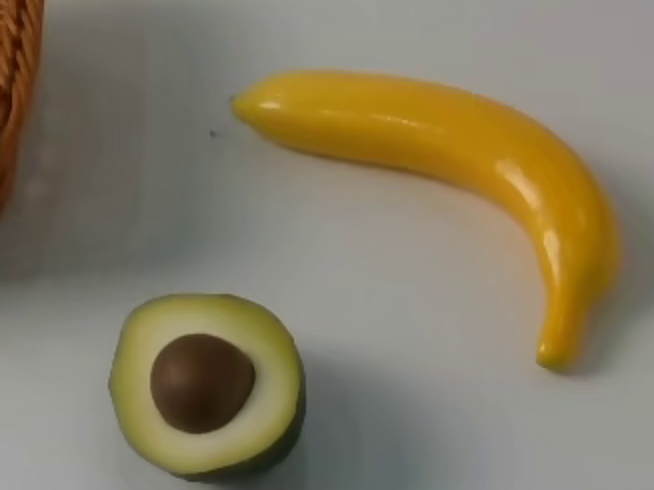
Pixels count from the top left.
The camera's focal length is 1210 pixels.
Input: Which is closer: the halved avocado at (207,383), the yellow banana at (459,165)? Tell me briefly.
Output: The halved avocado is closest.
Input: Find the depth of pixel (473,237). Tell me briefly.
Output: Around 49.6 cm.
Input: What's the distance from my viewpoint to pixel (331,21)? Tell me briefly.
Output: About 60.1 cm from the camera.
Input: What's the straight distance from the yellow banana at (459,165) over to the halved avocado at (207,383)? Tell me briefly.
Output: 15.9 cm or so.
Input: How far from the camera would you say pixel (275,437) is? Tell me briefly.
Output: About 39.6 cm.
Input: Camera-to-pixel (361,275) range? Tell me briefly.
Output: Depth: 48.7 cm.
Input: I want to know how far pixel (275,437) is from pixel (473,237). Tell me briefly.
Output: That's roughly 14.2 cm.
